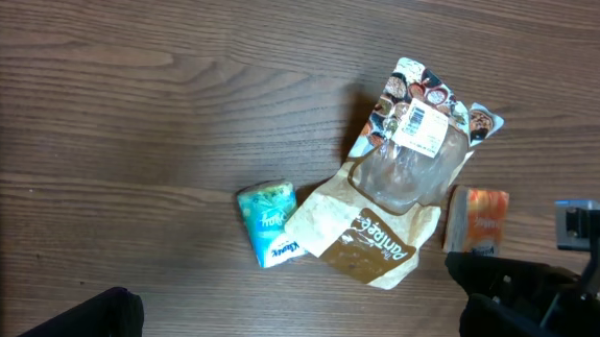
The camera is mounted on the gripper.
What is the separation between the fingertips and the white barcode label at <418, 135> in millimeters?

It's 240 mm.

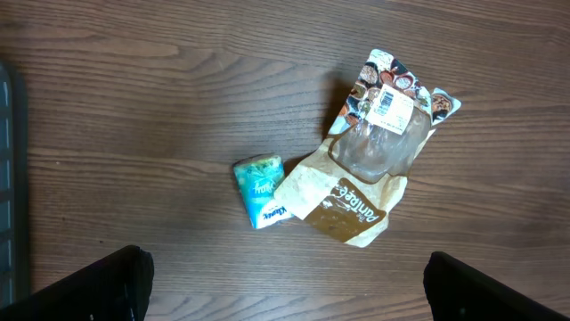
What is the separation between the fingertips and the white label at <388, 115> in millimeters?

It's 240 mm.

